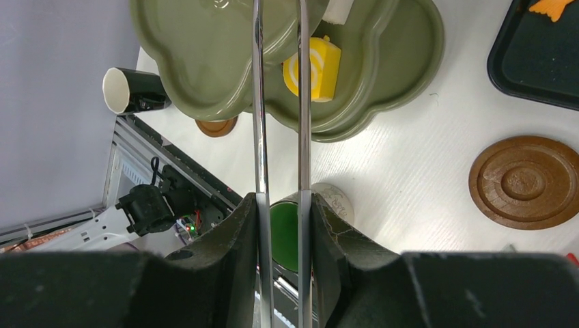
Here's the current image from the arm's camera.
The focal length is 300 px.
true distance pixel (326,137) to pixel (164,175): 41.6cm
which nearer pixel (398,163) vs pixel (569,200): pixel (569,200)
direct distance pixel (573,87)–pixel (354,108): 23.5cm
pixel (354,108)/pixel (164,175) farther from lens: pixel (164,175)
lens-to-pixel (573,87) distance: 30.7cm
distance from camera to pixel (326,137): 44.8cm
distance camera to pixel (448,247): 39.4cm
